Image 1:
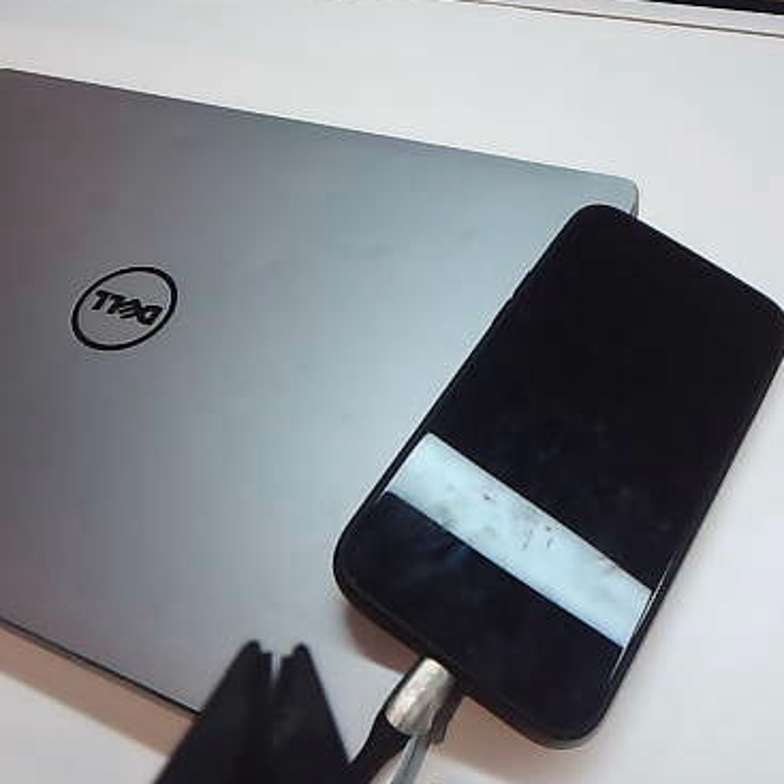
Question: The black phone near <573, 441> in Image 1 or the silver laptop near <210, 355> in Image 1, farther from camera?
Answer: the silver laptop

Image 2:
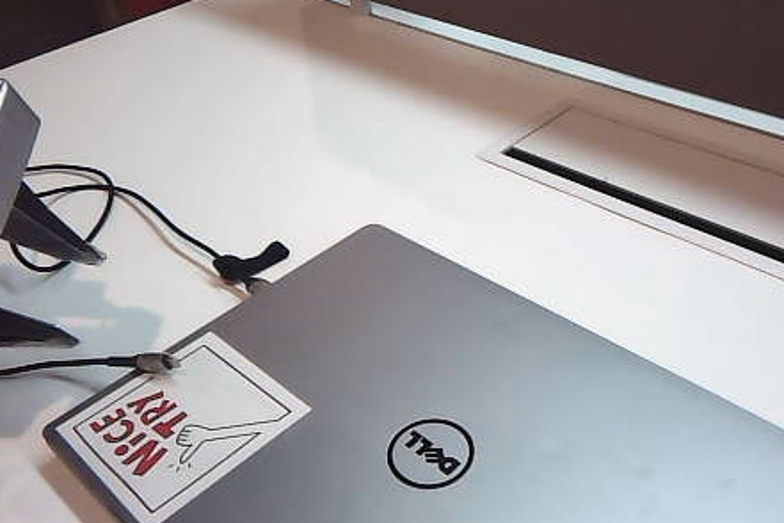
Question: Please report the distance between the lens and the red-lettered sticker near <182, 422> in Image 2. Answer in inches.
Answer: 15.6 in

